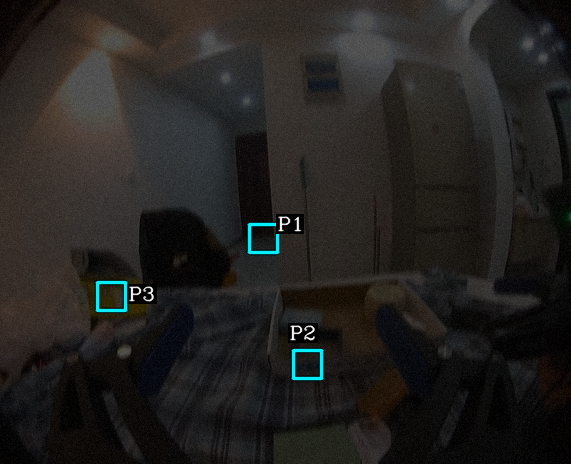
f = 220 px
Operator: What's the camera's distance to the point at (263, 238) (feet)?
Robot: 14.6 feet
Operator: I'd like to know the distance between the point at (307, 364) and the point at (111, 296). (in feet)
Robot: 1.5 feet
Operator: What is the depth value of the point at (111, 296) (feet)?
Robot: 1.3 feet
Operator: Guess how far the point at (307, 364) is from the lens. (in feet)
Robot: 0.8 feet
